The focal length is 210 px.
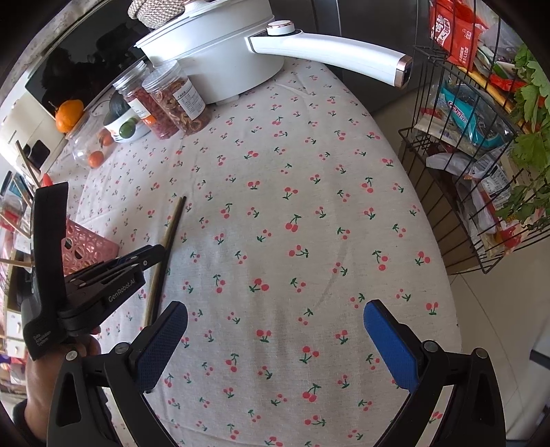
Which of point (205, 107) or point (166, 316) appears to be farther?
point (205, 107)

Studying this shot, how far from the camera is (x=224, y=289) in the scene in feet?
0.630

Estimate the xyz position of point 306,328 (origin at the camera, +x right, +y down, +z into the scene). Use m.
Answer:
(0.025, 0.071, 0.163)

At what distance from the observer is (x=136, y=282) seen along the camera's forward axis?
134mm

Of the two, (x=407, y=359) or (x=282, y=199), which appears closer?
(x=407, y=359)

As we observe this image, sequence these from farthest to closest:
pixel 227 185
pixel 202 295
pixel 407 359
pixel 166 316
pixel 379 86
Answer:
pixel 379 86 > pixel 227 185 > pixel 202 295 > pixel 166 316 > pixel 407 359

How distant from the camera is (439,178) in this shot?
0.888ft

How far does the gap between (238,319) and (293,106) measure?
275mm

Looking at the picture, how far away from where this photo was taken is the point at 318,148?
0.722ft

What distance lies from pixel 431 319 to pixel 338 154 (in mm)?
188

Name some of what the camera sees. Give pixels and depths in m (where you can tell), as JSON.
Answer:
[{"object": "chopsticks", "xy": [170, 230], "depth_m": 0.228}, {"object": "white pot", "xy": [213, 58]}]

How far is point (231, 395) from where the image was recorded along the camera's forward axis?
0.155 meters

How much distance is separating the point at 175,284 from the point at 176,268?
1.8cm

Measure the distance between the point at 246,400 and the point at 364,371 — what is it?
0.345 feet

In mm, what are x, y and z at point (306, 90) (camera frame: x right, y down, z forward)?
(45, -231, 260)

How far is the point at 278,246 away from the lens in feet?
0.636

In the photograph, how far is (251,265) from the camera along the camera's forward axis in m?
0.194

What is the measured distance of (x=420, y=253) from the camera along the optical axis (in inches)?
6.14
